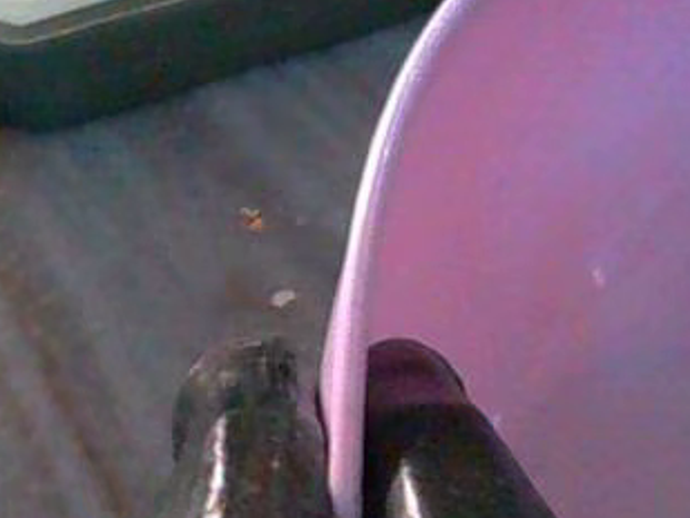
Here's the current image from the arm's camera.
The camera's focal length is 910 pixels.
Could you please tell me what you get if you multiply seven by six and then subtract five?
Thirty-seven
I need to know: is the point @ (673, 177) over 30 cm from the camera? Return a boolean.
false
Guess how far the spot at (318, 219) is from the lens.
18.0 cm
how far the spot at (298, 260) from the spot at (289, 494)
11.1 cm
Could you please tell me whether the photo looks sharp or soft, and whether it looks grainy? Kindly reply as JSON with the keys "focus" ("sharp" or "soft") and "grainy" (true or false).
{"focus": "soft", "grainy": true}
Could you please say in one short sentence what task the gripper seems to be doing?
The gripper seems to be grasping the rim of a pinkish-purple object.
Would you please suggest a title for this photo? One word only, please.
Grasping
